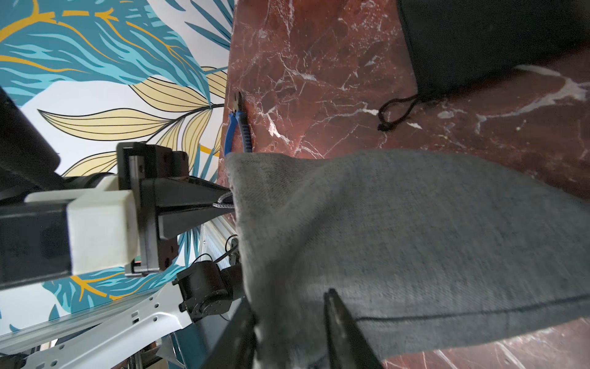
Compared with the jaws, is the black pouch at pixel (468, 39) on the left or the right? right
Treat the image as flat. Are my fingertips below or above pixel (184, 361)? above
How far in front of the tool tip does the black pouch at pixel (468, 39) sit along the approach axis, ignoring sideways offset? 150 mm
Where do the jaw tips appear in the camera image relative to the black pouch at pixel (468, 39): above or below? below
